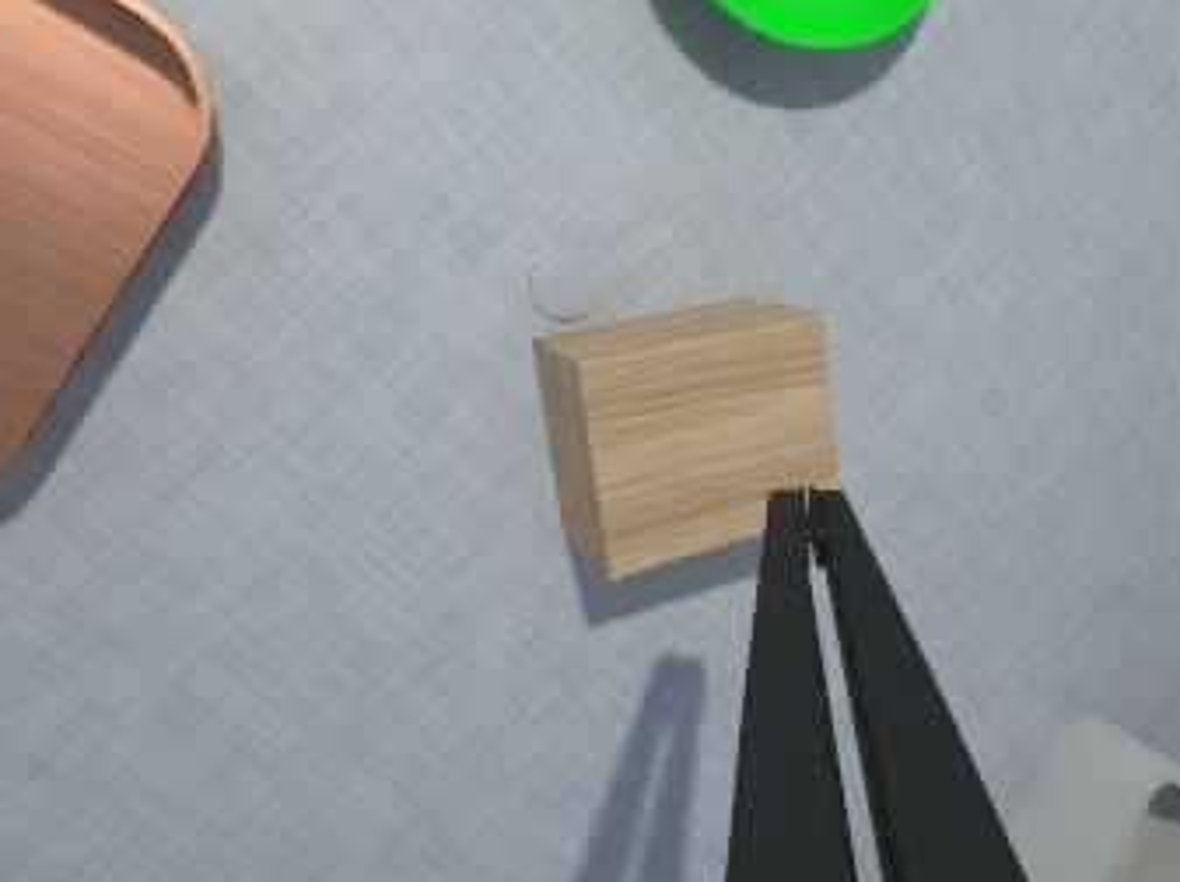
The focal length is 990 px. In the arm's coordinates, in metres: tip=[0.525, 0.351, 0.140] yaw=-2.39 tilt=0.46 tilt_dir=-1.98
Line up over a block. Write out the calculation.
Block: pixel (684, 428)
Going straight down, the gripper lands at: (661, 421)
Offset right in the image ≈ 0.006 m
Offset up in the image ≈ -0.003 m
Image right, in the arm's axes = (cos(yaw), sin(yaw)) = (cos(-2.39), sin(-2.39)) = (-0.731, -0.683)
Image up, in the arm's axes = (-sin(yaw), cos(yaw)) = (0.683, -0.731)
Move = offset right × image right + offset up × image up = 0.006 × (-0.731, -0.683) + (-0.003) × (0.683, -0.731) = (-0.006, -0.002) m
Goal = tip + move = (0.525, 0.351) + (-0.006, -0.002) = (0.519, 0.349) m
Distance to move = √((-0.006)² + (-0.002)²) = 0.006 m
Lined up before moving (within 0.02 m)? 0.006 < 0.02, so yes
